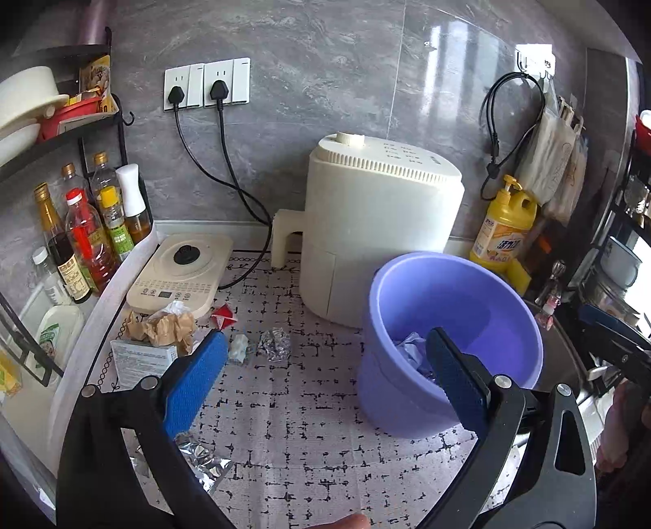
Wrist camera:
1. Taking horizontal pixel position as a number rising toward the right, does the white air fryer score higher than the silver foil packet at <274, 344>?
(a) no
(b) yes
(b) yes
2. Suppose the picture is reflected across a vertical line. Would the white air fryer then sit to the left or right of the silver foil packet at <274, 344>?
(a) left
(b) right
(a) left
